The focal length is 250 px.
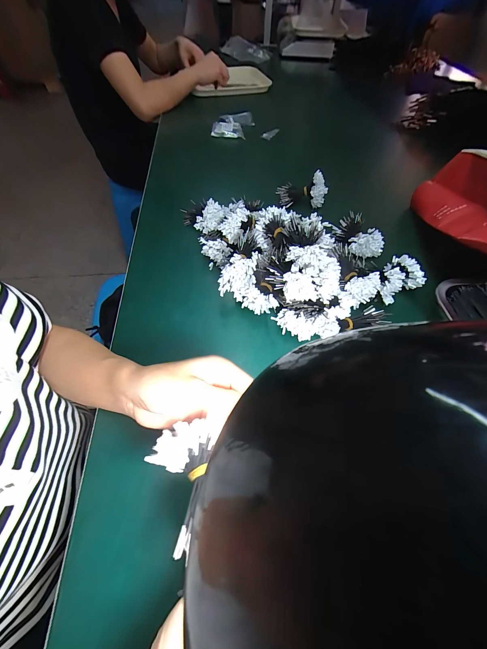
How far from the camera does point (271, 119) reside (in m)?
0.92

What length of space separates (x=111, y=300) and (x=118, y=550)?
45.7 centimetres

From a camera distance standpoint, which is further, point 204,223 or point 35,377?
point 204,223

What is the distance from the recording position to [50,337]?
0.30m

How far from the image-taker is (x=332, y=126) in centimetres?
75.3

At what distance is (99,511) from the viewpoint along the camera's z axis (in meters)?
0.24

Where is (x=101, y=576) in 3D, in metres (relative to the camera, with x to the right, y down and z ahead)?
(-0.119, 0.211, 0.210)

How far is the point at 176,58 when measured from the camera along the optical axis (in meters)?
0.91

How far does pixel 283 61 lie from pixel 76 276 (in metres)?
1.49

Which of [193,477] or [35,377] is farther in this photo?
[35,377]

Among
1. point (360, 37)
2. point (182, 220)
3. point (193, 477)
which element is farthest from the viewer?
point (360, 37)

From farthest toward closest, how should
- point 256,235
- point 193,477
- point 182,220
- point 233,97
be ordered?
point 233,97 > point 182,220 > point 256,235 > point 193,477

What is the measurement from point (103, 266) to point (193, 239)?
1.67m

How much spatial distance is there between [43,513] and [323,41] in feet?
5.58

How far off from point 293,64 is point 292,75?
0.136 feet

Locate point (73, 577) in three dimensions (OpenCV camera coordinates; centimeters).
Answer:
(-14.2, 21.2, 21.0)

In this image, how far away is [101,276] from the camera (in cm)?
137.0

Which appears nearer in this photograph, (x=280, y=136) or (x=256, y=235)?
(x=256, y=235)

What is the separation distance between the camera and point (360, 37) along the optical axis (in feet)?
3.95

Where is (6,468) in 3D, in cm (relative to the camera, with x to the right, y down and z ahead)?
(-18.2, 11.0, 19.2)

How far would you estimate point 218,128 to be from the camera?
676 mm

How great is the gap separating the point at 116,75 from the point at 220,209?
65.3 centimetres

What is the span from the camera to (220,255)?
39.4 centimetres
